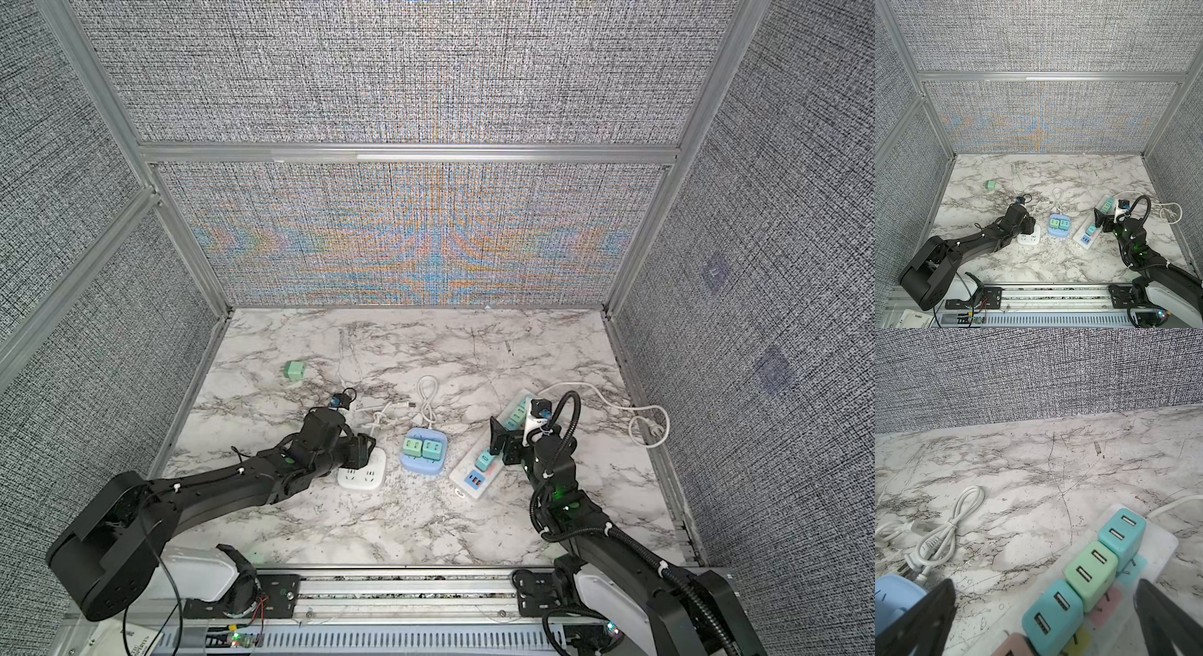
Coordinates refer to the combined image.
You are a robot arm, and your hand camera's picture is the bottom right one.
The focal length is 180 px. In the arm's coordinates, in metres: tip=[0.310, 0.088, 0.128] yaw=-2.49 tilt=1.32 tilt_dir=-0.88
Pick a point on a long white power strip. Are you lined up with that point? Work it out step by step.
Long white power strip: at (1161, 543)
Spot straight below the gripper: (1060, 619)
Offset right in the image ~ 0.105 m
Offset up in the image ~ 0.071 m
Image right, in the arm's axes = (cos(yaw), sin(yaw)) = (cos(-2.49), sin(-2.49)) = (-0.795, -0.606)
Image up, in the arm's axes = (-sin(yaw), cos(yaw)) = (0.606, -0.795)
Move = offset right * image right + offset up * image up = 0.105 * (-0.795, -0.606) + 0.071 * (0.606, -0.795) = (-0.040, -0.120) m
Target = tip + move = (0.310, 0.088) + (-0.040, -0.120) = (0.270, -0.032) m
Distance to move = sqrt((-0.040)**2 + (-0.120)**2) = 0.126 m
Lined up (within 0.02 m)? 0.126 >= 0.02, so no
